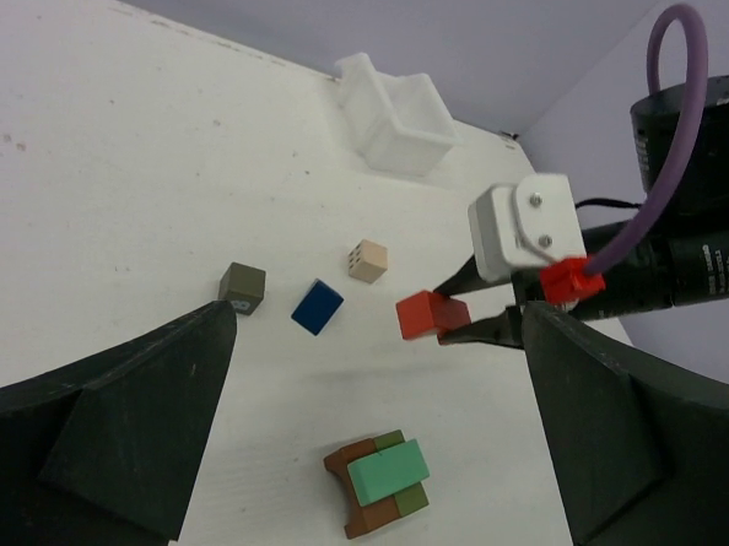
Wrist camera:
Input: If the gripper traveled in a straight line from the camera to each object, which trip would be shorter, the brown block @ (370, 518) or the beige cube @ (370, 257)?
Output: The brown block
Input: Making a two-panel strip of the olive cube @ (241, 287) and the brown block @ (370, 518) arranged as they are in the photo, which panel goes on the right, the brown block @ (370, 518) or the olive cube @ (241, 287)?
Output: The brown block
Input: If the two objects were actually the same size, which would look smaller in the image, the beige cube @ (370, 257) or the brown block @ (370, 518)?
Output: The beige cube
Input: Suppose a half-photo thumbnail must include the olive cube @ (241, 287). Which half, left or right, should it show?
Output: Left
